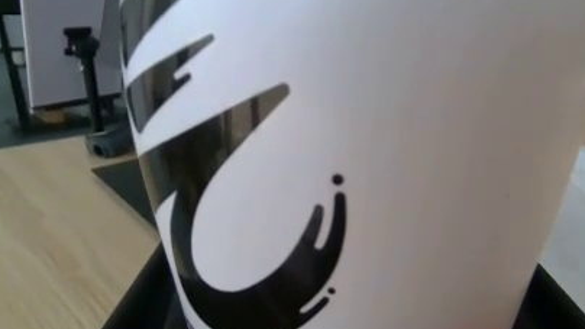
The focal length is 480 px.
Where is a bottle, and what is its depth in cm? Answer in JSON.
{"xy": [374, 200], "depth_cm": 5.9}
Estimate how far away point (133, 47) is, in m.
0.066
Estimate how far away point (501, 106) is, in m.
0.055
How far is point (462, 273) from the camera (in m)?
0.065
